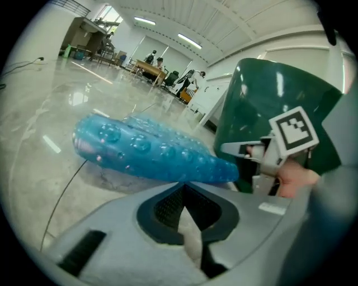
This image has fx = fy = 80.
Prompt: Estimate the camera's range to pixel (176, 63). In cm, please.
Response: 337.1

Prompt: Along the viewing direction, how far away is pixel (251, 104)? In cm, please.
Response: 29.2

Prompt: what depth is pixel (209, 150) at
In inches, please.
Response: 16.7

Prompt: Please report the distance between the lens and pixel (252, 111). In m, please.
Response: 0.288

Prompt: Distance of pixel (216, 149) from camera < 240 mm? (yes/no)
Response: No

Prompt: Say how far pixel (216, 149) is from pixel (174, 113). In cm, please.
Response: 39.5

